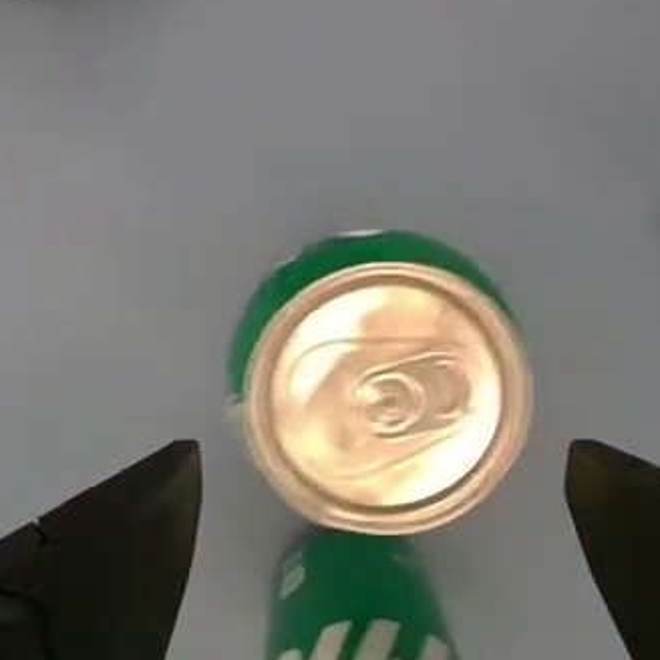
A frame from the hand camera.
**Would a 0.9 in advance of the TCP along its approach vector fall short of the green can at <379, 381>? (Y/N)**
N

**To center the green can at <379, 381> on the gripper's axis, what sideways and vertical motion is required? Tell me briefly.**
0.0 in left and 0.5 in up, roughly.

